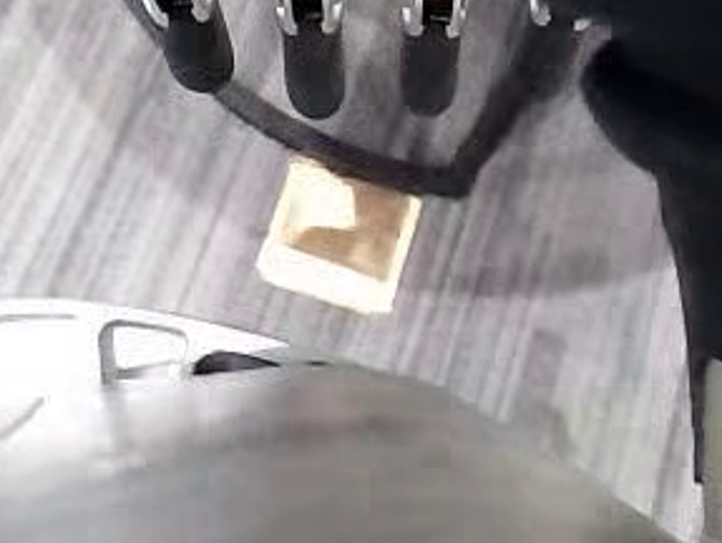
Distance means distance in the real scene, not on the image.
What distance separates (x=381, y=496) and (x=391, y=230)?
0.48 m

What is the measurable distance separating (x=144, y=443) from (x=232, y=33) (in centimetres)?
53.9

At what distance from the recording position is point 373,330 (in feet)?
1.94

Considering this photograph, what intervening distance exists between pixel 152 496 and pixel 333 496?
30 mm

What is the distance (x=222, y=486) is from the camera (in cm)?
13.2

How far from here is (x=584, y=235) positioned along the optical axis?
0.62m

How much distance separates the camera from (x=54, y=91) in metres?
0.61

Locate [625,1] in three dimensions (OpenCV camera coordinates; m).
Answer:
(0.021, -0.022, 0.061)

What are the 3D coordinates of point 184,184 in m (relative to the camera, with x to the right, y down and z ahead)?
(-0.138, -0.068, 0.606)

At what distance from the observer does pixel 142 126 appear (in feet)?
2.01

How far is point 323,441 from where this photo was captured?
0.497ft

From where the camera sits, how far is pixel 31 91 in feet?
2.01

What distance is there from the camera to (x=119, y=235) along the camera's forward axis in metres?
0.59

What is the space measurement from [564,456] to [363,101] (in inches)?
12.87

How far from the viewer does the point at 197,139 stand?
0.61 meters

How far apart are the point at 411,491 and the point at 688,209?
0.272 feet

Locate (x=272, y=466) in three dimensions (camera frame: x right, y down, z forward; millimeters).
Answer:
(-16, 36, 139)

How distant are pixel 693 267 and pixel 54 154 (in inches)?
23.66
